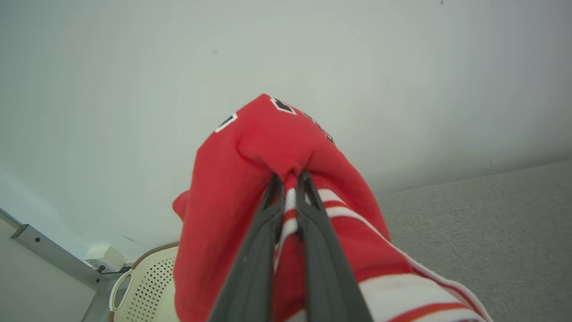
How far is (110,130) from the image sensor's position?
1.226 ft

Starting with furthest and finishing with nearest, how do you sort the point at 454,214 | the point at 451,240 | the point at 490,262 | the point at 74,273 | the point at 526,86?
the point at 74,273 → the point at 526,86 → the point at 454,214 → the point at 451,240 → the point at 490,262

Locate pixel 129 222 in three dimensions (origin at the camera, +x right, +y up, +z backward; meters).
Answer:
(-0.341, -0.134, -0.481)

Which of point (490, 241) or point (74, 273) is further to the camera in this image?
point (74, 273)

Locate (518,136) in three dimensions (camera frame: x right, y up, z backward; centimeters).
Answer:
(41.8, 4.3, -38.5)

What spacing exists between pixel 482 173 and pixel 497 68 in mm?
203

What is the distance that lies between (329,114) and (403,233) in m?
0.201

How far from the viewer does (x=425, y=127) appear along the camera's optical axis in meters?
0.373

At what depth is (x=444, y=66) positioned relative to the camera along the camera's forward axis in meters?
0.322

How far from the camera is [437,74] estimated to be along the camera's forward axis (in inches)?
12.96

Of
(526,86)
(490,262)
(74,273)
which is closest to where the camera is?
(490,262)

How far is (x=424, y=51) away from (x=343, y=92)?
12.6 centimetres

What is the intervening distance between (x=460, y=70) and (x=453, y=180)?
0.213 meters

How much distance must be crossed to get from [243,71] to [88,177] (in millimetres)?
374

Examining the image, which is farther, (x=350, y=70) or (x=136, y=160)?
(x=136, y=160)

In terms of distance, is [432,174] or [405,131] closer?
[405,131]

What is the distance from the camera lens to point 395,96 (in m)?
0.345

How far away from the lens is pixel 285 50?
313 millimetres

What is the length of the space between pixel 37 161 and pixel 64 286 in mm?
376

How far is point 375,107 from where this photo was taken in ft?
1.165

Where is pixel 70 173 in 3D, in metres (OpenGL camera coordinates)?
(-0.420, -0.025, -0.418)

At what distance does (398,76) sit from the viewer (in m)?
0.331

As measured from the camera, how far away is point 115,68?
1.063 ft
